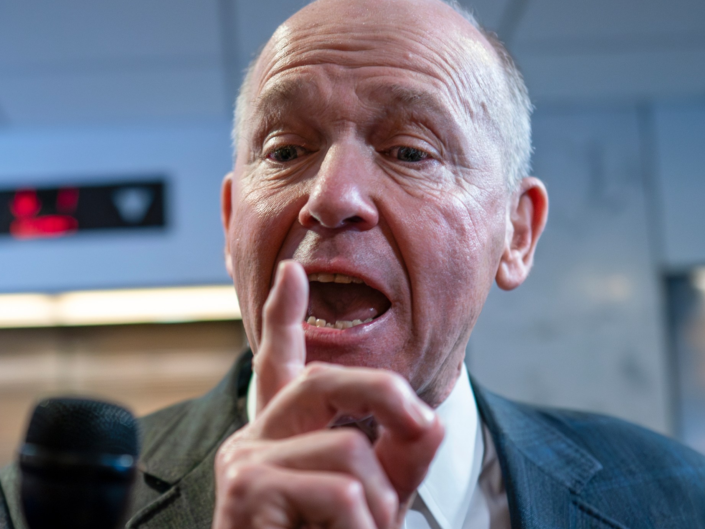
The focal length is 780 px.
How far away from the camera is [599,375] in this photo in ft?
10.9

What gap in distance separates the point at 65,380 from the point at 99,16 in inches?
76.1

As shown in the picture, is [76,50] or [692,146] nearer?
[76,50]

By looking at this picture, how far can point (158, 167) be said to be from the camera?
11.7 ft

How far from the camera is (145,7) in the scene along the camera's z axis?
8.26 ft

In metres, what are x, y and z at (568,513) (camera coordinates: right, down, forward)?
(0.32, 0.37, 1.14)

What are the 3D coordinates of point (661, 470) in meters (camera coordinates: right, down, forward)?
(0.51, 0.34, 1.27)

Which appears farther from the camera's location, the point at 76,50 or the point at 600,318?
the point at 600,318

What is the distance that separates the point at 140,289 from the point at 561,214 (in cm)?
190

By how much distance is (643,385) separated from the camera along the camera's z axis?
131 inches

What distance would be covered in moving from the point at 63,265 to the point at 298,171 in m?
2.79

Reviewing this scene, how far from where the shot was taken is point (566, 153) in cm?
346

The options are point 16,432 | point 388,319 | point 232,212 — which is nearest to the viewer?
point 388,319

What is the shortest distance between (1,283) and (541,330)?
2.38m

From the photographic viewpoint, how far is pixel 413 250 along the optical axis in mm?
930

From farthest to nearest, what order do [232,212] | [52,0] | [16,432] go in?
[16,432], [52,0], [232,212]

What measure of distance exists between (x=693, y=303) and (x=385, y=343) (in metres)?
2.99

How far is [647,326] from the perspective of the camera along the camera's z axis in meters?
3.36

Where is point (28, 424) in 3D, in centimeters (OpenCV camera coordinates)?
(-32, 16, 78)

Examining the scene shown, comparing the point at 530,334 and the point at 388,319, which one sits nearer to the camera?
the point at 388,319

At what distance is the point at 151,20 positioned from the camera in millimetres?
2600

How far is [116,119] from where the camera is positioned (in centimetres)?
346

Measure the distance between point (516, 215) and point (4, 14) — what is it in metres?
2.02
